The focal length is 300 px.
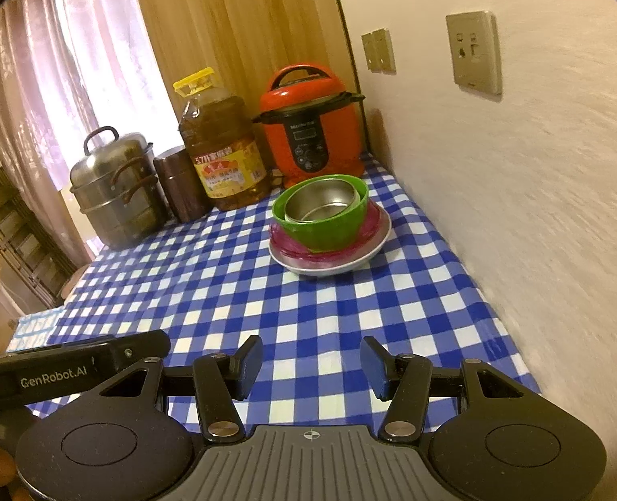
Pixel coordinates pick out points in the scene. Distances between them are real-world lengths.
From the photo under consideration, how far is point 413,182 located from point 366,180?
0.490 feet

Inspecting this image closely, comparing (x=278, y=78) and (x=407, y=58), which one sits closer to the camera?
(x=407, y=58)

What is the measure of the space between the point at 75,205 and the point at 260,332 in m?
1.689

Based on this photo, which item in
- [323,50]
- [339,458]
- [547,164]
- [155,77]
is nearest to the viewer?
[339,458]

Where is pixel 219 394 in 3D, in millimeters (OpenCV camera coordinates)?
(-23, 37, 69)

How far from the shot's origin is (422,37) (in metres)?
0.314

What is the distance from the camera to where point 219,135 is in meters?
0.625

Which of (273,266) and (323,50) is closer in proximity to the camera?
(273,266)

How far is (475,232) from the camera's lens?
35.2cm

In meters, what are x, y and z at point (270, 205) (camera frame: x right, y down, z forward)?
(-0.089, -0.105, 0.699)

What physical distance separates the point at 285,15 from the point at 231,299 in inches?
28.19

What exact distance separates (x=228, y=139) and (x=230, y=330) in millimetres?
435

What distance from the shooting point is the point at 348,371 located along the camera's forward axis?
31.6 cm

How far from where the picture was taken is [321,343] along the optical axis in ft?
1.168

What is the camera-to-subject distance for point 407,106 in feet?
1.545

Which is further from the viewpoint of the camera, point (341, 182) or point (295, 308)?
point (341, 182)

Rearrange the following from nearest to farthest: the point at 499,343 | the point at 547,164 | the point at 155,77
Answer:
the point at 547,164, the point at 499,343, the point at 155,77

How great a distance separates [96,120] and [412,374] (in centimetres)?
204.4

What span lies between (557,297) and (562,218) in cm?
7.4

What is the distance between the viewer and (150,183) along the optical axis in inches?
27.07

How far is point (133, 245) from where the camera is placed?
0.745 m

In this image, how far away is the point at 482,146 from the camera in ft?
0.919

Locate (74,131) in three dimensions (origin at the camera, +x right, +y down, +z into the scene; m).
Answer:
(-1.490, -0.790, 1.381)
